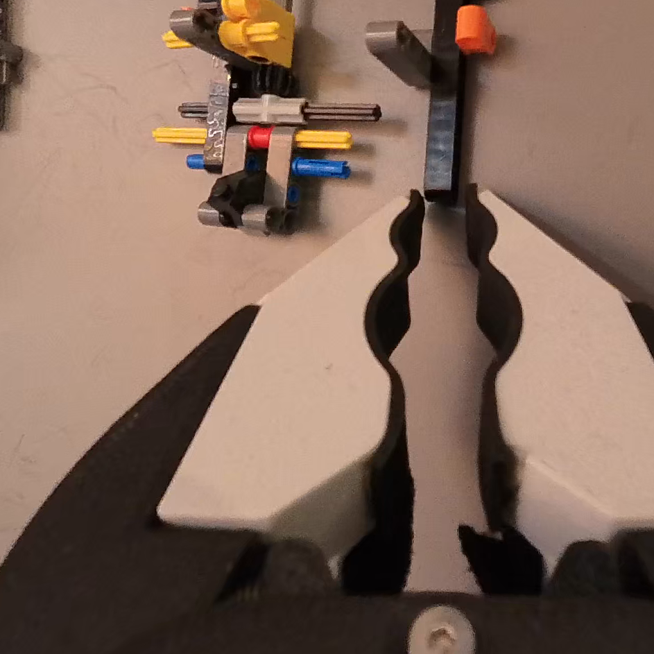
greater camera distance (the point at 647,569, the point at 20,42) - the point at 20,42
the point at 451,459 distance to camera - 0.156 meters
more distant of the point at 272,161 / the point at 585,114 - the point at 272,161
the point at 266,208 depth beyond the point at 604,92 - 0.032 meters
